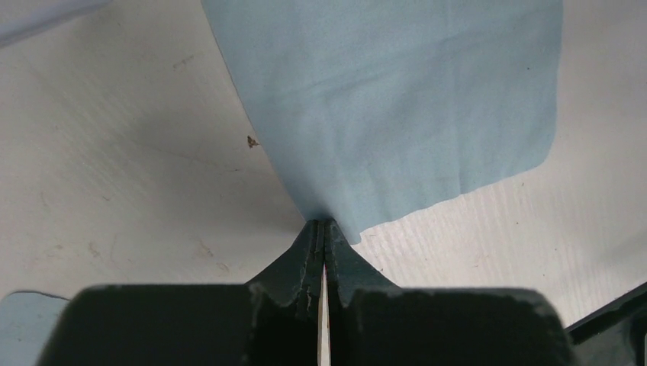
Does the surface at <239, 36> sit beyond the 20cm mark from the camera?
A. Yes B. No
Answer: B. No
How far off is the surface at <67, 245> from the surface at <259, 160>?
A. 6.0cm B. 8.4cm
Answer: B. 8.4cm
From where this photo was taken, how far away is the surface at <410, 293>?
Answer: 3.3cm.
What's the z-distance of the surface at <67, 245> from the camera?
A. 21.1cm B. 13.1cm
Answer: B. 13.1cm
